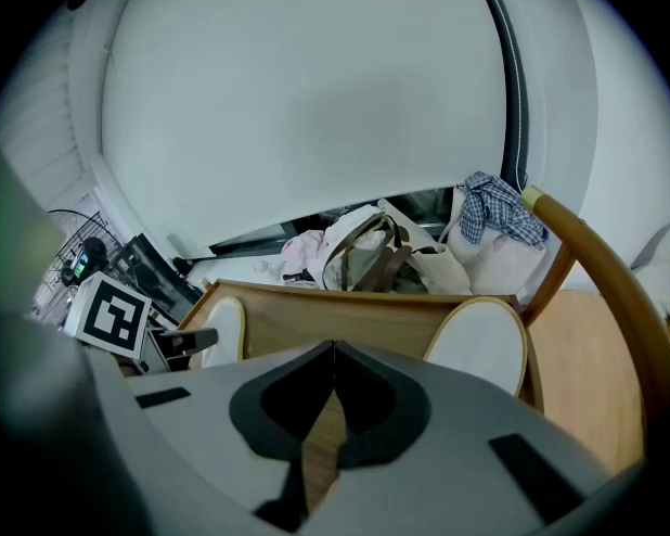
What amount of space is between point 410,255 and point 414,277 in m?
0.212

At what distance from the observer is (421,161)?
0.406 metres

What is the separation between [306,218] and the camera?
796 mm

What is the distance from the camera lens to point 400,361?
77mm

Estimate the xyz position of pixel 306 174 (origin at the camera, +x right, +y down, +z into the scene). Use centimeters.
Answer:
(-10.2, -32.9, 51.9)

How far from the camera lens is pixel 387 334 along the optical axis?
18.9cm

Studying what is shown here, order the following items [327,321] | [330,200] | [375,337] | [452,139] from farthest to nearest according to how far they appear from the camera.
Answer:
[330,200]
[452,139]
[327,321]
[375,337]

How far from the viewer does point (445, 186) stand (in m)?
0.440

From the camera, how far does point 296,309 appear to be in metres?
0.264

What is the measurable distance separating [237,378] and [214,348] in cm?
24.9

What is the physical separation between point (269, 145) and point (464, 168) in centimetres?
64.8

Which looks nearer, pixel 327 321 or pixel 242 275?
pixel 327 321

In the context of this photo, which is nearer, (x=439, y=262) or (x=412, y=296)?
(x=412, y=296)

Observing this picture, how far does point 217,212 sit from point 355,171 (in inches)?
28.79

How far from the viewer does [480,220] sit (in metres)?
0.328

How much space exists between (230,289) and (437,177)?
0.690 m

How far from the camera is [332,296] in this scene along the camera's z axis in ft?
0.814

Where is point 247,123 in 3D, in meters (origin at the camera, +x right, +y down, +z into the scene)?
(-0.301, -0.491, 0.403)

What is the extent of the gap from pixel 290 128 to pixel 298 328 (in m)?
0.564

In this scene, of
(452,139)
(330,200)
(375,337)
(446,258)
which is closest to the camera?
(375,337)

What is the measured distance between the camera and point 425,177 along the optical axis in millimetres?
439

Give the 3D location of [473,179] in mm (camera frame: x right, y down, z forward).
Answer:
(392, -250, 341)

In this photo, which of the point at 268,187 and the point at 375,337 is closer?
the point at 375,337
